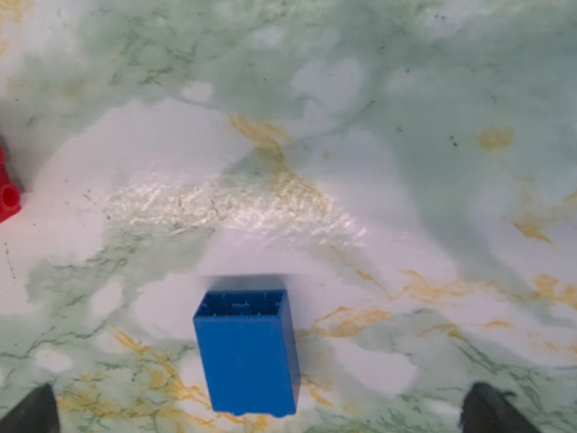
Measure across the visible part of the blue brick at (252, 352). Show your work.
Real size ≈ 3.3 cm
Edge pixels: (202, 360), (294, 346)
Apparent size = sqrt((294 - 202)^2 + (360 - 346)^2) = 93 px
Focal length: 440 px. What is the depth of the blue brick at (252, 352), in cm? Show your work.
Depth = focal length * real size / apparent size = 440 * 3.3 / 93 = 15.6 cm
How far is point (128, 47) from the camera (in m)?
0.147
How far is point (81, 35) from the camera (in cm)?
14.9
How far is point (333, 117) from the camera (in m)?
0.139
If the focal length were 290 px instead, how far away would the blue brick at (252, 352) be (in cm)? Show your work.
Depth = focal length * real size / apparent size = 290 * 3.3 / 93 = 10.3 cm
